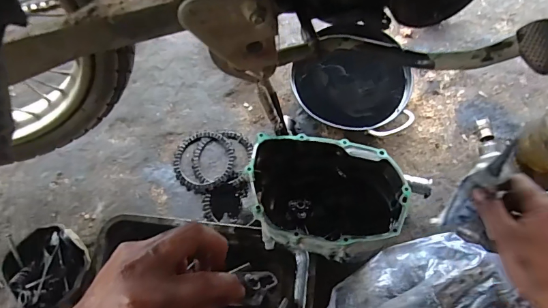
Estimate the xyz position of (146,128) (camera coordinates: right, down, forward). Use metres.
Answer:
(-0.240, -0.048, 0.755)

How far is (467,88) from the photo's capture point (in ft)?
2.492

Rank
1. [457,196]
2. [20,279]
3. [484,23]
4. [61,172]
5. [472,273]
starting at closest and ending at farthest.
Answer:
[457,196], [472,273], [20,279], [61,172], [484,23]

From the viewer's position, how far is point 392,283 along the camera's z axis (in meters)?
0.610

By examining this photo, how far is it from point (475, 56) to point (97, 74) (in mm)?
467

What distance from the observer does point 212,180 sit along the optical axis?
71.3 centimetres

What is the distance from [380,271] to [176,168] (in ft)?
1.286

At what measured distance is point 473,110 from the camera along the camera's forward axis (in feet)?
2.433

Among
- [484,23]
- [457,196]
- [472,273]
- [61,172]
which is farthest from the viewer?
[484,23]

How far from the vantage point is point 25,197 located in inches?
28.01

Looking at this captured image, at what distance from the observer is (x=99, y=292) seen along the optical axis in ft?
1.027

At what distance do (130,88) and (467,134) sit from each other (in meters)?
0.638

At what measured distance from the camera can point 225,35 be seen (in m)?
0.422

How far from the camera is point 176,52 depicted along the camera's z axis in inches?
31.97

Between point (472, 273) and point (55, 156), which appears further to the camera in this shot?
point (55, 156)

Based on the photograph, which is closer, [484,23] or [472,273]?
[472,273]

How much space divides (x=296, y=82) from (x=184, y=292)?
510 mm

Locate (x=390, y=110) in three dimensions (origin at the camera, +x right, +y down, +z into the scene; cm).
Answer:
(20.7, -7.6, 70.7)

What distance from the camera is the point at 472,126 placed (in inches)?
28.44

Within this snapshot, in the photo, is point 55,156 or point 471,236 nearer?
point 471,236

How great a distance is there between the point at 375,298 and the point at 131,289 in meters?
0.409

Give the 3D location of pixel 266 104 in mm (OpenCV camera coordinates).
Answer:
(-11, -73, 595)

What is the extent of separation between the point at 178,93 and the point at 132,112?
9.3 centimetres
